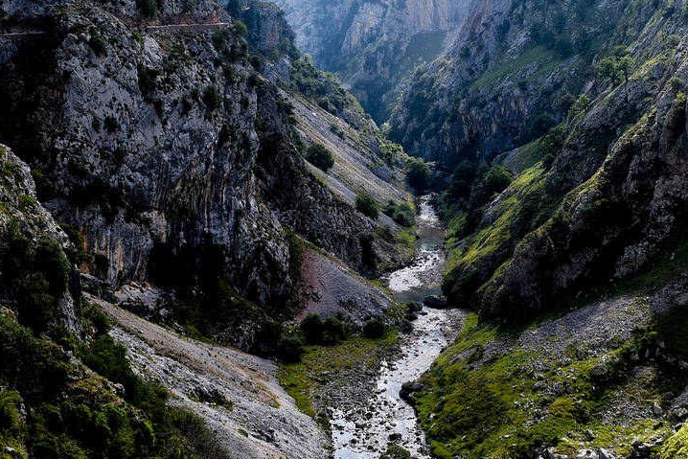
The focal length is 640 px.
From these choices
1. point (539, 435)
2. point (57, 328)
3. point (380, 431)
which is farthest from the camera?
point (380, 431)

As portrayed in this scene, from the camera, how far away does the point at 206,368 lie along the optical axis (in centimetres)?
7825

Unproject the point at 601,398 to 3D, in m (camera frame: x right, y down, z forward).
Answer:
(28.33, 18.35, 69.64)

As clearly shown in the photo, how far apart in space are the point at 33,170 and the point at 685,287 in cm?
7769

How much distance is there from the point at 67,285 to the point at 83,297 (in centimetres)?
1219

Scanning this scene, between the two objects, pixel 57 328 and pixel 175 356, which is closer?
pixel 57 328

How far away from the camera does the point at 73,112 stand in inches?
3191

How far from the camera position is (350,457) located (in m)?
74.2

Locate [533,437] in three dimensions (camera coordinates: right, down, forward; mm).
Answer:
(19891, 21482, 67138)

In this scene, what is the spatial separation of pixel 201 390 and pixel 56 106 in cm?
3840

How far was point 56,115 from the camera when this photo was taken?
80.0 meters

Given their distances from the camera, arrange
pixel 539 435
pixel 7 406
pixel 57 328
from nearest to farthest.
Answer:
pixel 7 406 < pixel 57 328 < pixel 539 435

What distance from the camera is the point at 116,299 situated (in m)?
83.3

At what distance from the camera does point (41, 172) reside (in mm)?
77135

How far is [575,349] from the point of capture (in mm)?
77757

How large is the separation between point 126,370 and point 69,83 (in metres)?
39.7

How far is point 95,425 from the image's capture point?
4761 centimetres

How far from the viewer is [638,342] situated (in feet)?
237

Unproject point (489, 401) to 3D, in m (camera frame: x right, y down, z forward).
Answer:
(17.45, 20.16, 76.64)

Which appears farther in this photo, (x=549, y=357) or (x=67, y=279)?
(x=549, y=357)

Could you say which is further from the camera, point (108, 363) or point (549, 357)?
point (549, 357)

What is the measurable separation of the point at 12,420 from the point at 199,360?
37978 mm

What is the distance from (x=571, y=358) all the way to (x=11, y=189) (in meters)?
62.2
